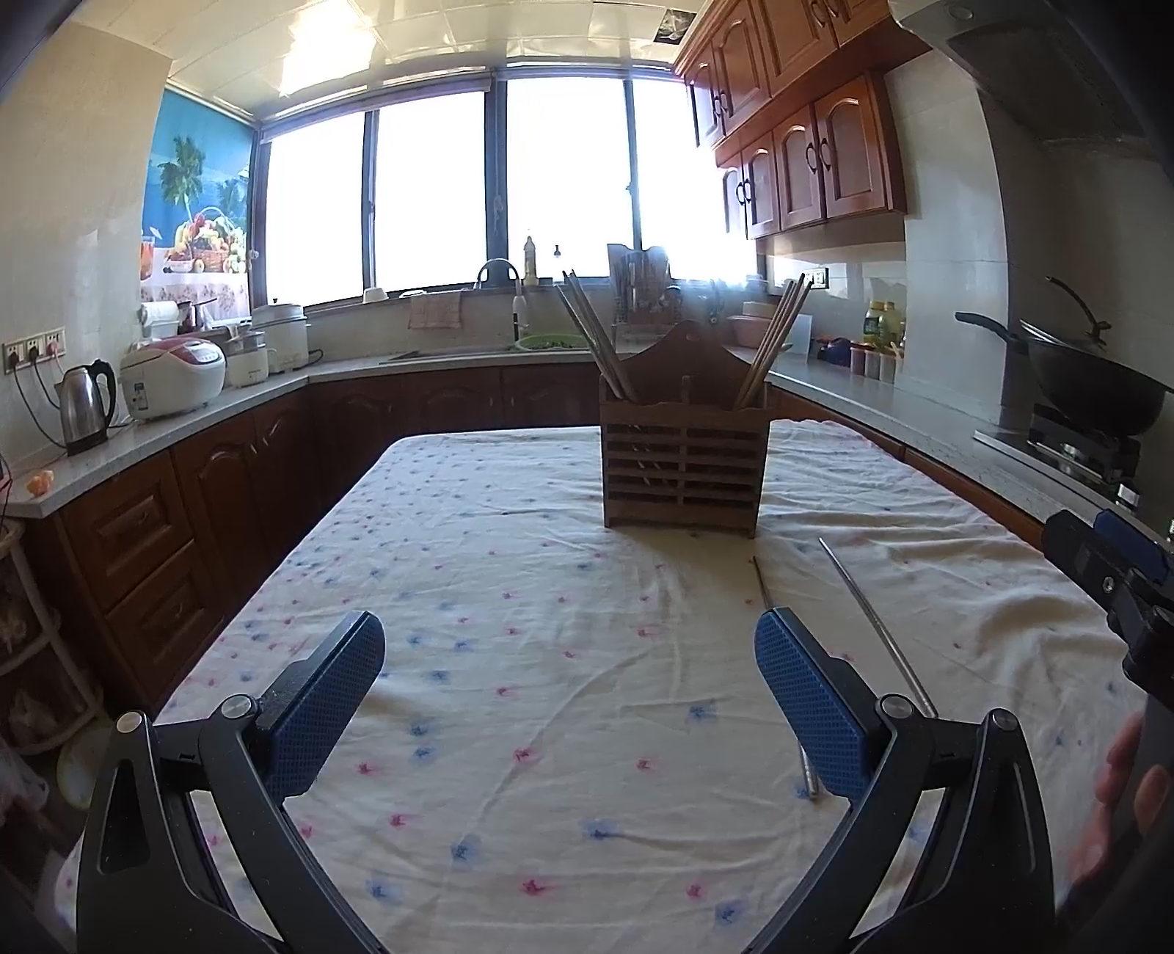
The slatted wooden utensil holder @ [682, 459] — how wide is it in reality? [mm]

Around 142 mm

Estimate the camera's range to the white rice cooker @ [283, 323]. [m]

Around 1.542 m

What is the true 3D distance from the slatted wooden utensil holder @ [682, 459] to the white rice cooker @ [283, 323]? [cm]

Around 184.1 cm

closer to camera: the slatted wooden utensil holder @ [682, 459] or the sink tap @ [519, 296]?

The slatted wooden utensil holder

